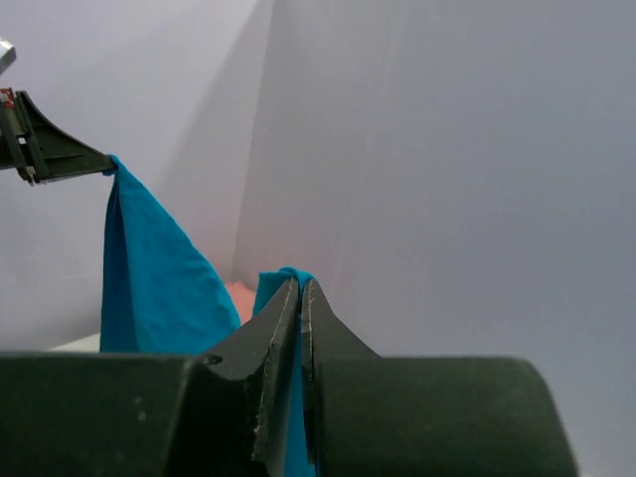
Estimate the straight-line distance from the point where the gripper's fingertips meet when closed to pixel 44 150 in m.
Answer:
0.454

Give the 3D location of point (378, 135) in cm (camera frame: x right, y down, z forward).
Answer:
(14.1, -25.7, 91.7)

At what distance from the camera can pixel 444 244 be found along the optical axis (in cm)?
86.8

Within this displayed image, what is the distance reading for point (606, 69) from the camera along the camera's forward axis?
2.082 ft

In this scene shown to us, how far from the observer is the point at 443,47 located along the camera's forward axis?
0.783m

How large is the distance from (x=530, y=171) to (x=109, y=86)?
0.868 m

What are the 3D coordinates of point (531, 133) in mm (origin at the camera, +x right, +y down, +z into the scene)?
(398, -207, 722)

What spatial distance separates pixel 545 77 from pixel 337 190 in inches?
20.08

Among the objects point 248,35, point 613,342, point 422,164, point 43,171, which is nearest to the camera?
point 43,171

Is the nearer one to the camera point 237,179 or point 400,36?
point 400,36

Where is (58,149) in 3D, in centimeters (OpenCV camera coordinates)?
(-31.2, -11.4, 46.1)

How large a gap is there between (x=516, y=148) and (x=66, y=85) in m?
0.882

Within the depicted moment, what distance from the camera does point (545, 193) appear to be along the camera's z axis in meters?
0.727

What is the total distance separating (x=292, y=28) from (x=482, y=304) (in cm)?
82.3

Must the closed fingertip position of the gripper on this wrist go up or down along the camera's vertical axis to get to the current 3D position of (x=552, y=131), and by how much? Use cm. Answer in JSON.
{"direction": "up", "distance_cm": 22.1}

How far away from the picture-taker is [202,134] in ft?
3.383

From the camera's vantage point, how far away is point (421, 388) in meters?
0.031

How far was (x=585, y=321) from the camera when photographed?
72.3 cm

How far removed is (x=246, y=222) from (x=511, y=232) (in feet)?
2.524

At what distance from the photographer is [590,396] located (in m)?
0.737

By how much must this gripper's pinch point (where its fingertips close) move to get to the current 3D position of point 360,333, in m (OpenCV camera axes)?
(0.120, 0.224, 0.903)

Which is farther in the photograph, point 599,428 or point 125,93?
point 125,93

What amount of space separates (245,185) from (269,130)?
19.3 cm

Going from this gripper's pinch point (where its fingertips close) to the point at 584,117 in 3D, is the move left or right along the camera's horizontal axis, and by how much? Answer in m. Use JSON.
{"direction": "right", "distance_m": 0.468}

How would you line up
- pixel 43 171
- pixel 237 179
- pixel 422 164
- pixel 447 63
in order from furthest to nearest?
pixel 237 179
pixel 422 164
pixel 447 63
pixel 43 171

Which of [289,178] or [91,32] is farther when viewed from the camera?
[289,178]

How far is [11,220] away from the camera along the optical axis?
77.0cm
